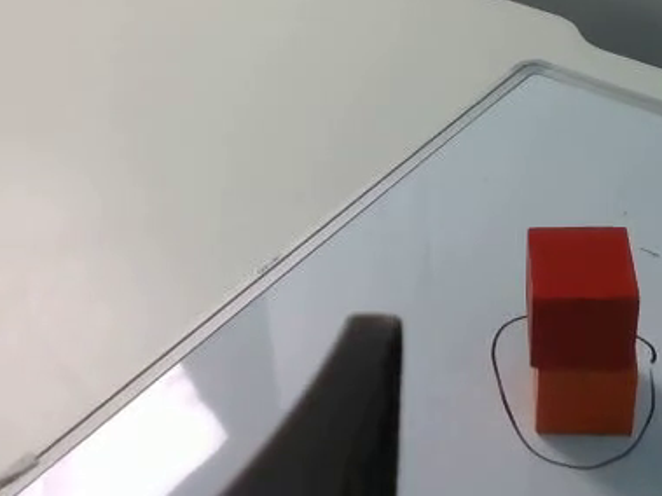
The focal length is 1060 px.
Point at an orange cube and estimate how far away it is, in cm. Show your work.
Location: (575, 400)
Edges: (535, 399), (634, 399)
Span in pixels = 634 - 535 = 99 px
Physical span ≈ 5.0 cm
Distance from the camera = focal length × physical span / span in pixels = 1060 × 5.0 / 99 = 53.5 cm
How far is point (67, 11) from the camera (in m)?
0.976
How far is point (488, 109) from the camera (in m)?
0.811
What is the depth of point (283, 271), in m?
0.668
